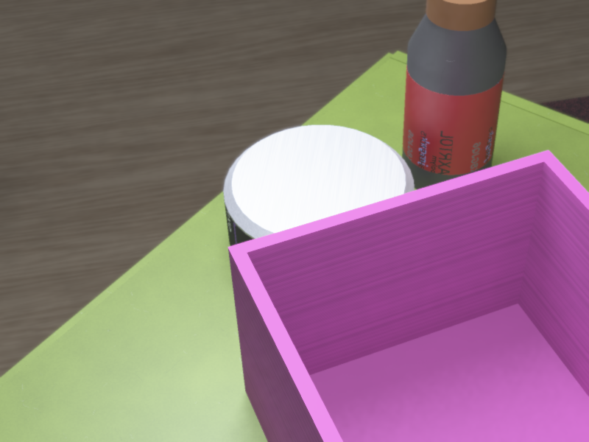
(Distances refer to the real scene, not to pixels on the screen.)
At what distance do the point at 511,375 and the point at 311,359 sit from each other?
0.08 metres

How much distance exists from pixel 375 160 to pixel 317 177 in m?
0.03

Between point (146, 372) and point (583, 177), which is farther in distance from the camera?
point (583, 177)

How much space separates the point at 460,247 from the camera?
1.228ft

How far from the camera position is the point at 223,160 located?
2217 millimetres

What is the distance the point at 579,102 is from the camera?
6.384 ft

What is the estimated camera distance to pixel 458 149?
0.45 meters

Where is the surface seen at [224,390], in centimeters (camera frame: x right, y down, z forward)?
(-2.8, 6.9, 39.1)

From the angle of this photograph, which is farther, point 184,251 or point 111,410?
point 184,251

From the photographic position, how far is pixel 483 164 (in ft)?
1.51

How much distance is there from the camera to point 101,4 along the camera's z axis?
2.73 metres

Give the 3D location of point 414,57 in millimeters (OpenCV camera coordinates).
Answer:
(53, -72, 429)

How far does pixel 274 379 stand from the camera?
12.68 inches

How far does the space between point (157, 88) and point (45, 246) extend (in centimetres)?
58.1

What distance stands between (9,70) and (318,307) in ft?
7.59

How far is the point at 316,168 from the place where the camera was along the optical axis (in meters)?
0.43

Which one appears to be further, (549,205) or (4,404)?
(4,404)

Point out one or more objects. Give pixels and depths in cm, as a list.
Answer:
- bottle (453, 90): 42.5 cm
